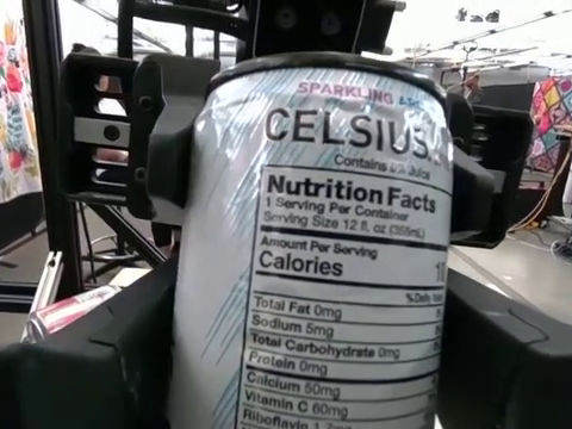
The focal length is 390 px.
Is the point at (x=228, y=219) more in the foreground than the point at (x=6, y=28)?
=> Yes
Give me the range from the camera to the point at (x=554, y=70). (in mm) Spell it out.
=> Four thousand one hundred thirty millimetres
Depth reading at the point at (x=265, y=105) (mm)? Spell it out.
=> Seventy-one millimetres
